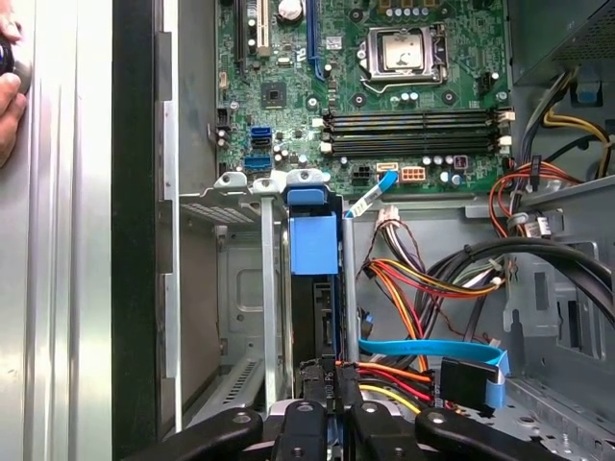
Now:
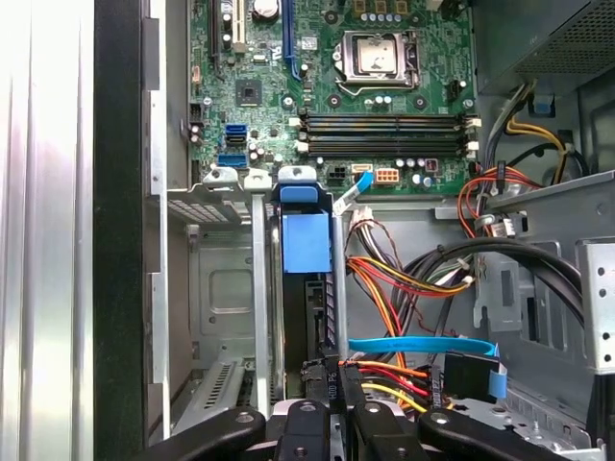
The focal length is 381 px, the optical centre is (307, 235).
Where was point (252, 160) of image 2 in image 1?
[276, 162]
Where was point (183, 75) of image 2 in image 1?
[211, 81]
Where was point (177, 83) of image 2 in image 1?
[204, 89]
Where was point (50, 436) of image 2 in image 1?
[94, 421]
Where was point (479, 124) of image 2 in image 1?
[512, 117]
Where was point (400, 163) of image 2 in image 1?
[426, 161]
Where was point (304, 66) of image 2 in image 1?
[327, 66]
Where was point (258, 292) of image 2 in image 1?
[268, 293]
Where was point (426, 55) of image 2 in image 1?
[455, 47]
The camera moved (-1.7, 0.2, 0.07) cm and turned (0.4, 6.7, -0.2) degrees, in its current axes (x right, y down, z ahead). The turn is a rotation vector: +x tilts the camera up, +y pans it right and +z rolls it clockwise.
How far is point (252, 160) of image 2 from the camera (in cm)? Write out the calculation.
Match in image 1: (276, 162)
Lens distortion: small
Without the rotation = (276, 162) rotated by (-0.4, -6.7, 0.2) degrees = (231, 163)
Parallax in x = 231 - 252 = -21 px
Pixels from centre = 231 - 307 = -76 px
Depth = (focal length * move right - pixels from centre * move ahead) / parallax = (381 * (-1.7) - (-76) * 0.07) / (-21) = (-647.7 - (-5.32)) / (-21) = -642.38 / (-21) = 30.6 cm
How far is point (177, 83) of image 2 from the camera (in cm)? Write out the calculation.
Match in image 1: (204, 89)
Lens distortion: small
Without the rotation = (204, 89) rotated by (-0.4, -6.7, 0.2) degrees = (155, 86)
Parallax in x = 155 - 177 = -22 px
Pixels from centre = 155 - 307 = -152 px
Depth = (focal length * move right - pixels from centre * move ahead) / parallax = (381 * (-1.7) - (-152) * 0.07) / (-22) = (-647.7 - (-10.64)) / (-22) = -637.06 / (-22) = 29.0 cm
